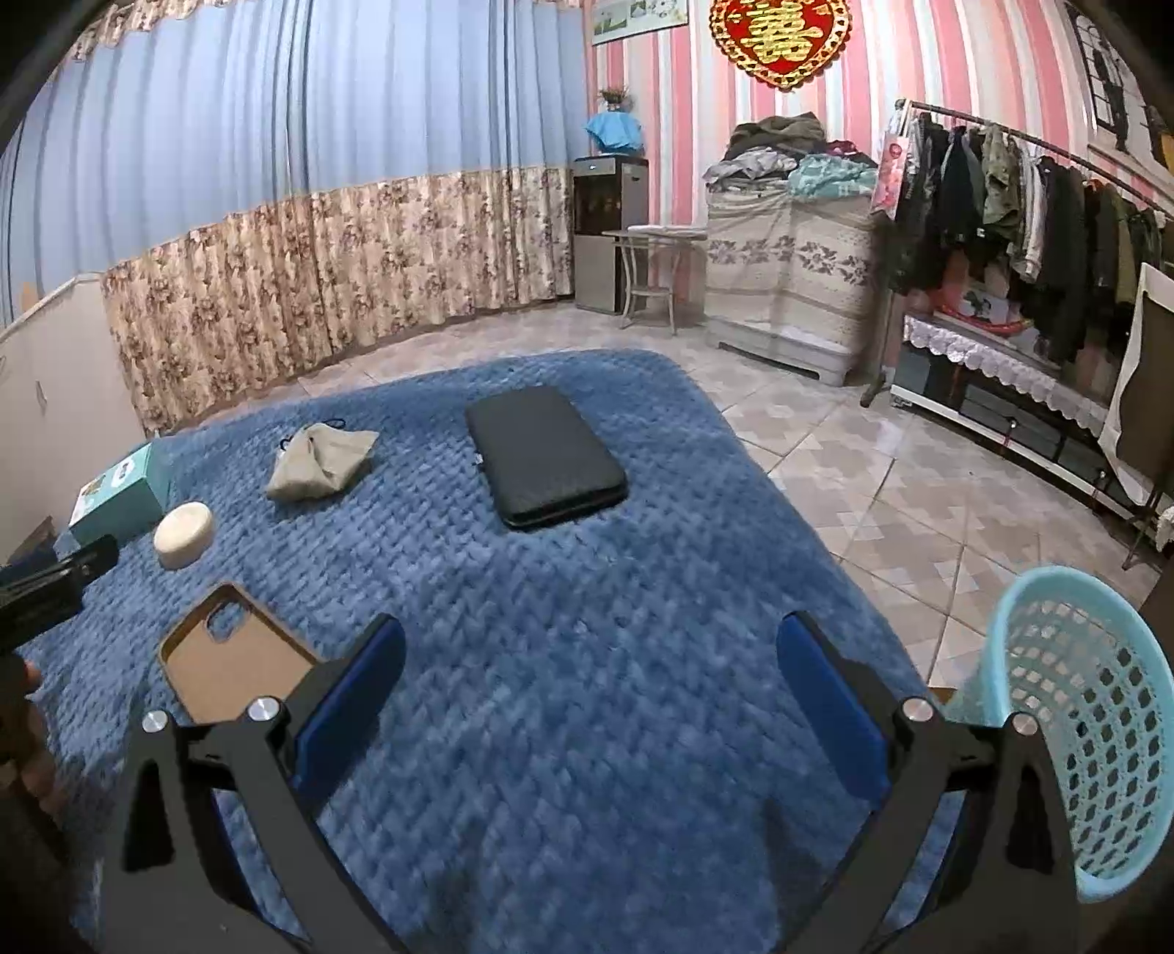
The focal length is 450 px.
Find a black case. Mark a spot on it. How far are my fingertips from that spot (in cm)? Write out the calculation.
Where the fingertips would meet: pixel (592, 606), depth: about 12.9 cm
Black case: pixel (548, 468), depth: about 28.3 cm
Forward = object depth - fingertip depth = 28.3 - 12.9 = 15.4 cm
Right of the fingertips: about -2.6 cm
Down from the fingertips: about -4.5 cm
Distance = sqrt(forward^2 + right^2 + down^2) = sqrt(15.4^2 + (-2.6)^2 + (-4.5)^2) = 16.3 cm
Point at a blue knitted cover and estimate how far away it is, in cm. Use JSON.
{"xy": [593, 763], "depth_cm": 14.5}
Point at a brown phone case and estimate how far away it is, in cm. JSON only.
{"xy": [238, 664], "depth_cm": 16.6}
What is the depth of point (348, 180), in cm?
169.4
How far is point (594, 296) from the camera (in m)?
2.72
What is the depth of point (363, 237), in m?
1.93
